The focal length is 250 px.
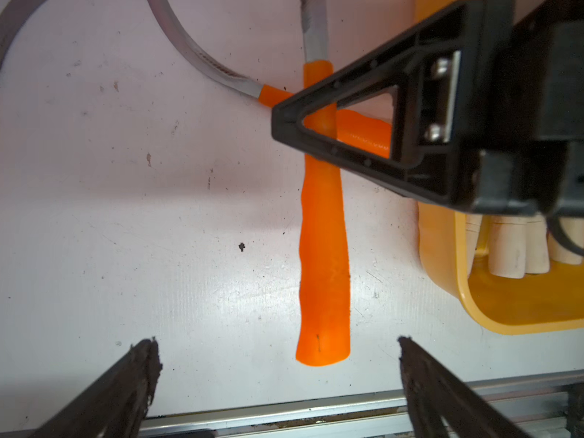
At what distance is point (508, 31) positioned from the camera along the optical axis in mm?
87

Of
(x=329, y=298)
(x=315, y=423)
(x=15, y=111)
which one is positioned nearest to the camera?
(x=329, y=298)

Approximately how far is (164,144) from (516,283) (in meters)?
0.354

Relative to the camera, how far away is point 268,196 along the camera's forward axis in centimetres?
23.2

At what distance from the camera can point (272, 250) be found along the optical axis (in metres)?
0.238

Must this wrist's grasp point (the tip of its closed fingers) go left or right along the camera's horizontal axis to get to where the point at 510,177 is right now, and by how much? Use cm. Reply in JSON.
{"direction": "right", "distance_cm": 7.2}

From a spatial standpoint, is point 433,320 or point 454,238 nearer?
point 454,238

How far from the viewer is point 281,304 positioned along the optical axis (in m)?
0.245

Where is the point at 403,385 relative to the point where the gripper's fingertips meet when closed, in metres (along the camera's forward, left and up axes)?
(0.000, -0.049, -0.009)

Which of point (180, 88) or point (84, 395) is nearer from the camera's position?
point (84, 395)

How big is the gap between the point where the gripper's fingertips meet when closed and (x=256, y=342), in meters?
0.165

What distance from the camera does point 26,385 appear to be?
209 millimetres

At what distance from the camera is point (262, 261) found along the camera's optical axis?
237mm

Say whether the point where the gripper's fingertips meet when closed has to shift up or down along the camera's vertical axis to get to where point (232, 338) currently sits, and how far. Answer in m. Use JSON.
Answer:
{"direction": "down", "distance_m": 0.061}

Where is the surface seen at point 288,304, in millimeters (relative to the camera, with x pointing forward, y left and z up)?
(246, 5, -80)

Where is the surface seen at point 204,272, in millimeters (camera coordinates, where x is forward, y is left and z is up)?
(228, 84, -48)

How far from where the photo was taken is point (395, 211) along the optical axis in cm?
25.6

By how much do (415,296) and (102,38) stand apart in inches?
14.61

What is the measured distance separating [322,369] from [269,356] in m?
0.057

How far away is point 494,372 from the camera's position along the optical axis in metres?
0.296

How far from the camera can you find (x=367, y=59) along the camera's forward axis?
0.101 metres

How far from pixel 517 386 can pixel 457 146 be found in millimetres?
354

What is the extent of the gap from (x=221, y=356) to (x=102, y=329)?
0.115 metres

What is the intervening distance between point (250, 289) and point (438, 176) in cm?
18.8

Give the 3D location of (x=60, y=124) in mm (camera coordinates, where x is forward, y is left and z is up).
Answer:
(194, 200, 76)

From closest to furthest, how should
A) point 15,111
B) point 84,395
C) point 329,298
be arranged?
point 84,395, point 329,298, point 15,111
